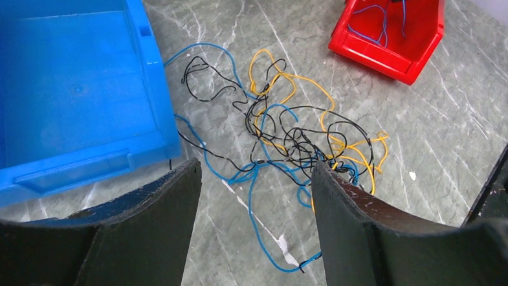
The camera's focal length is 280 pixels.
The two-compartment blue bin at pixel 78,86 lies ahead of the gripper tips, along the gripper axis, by 138 millimeters.
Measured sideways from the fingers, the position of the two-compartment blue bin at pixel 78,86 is 193 millimeters to the left.
